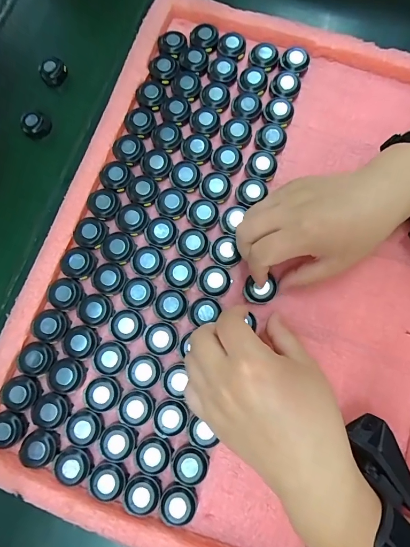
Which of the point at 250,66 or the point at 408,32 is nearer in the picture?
the point at 250,66

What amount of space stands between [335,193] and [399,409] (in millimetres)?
193

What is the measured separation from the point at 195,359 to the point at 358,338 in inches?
6.18

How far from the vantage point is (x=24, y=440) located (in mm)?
279

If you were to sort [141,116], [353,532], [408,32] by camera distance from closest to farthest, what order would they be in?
[353,532]
[141,116]
[408,32]

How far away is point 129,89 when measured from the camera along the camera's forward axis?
1.077 ft

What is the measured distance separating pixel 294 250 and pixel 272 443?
5.09 inches

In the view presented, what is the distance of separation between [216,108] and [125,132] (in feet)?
0.315

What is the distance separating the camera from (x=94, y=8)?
747 millimetres

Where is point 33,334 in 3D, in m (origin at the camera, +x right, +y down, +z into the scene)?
(-0.152, 0.054, 0.289)

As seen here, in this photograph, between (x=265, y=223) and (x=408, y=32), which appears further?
(x=408, y=32)

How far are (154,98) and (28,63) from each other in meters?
0.715

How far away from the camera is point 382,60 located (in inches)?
12.91

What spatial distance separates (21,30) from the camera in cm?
76.7

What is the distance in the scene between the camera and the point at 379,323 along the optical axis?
0.294 m

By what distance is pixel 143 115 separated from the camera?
12.71 inches

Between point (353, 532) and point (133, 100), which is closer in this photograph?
point (353, 532)

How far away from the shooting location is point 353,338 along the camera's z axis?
11.55 inches

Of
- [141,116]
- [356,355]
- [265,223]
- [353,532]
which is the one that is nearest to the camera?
[353,532]

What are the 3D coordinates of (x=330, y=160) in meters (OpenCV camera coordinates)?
(0.126, -0.114, 0.325)

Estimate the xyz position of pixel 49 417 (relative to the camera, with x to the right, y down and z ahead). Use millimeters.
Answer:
(-131, 121, 274)

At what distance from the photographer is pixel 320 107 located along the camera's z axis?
333 mm
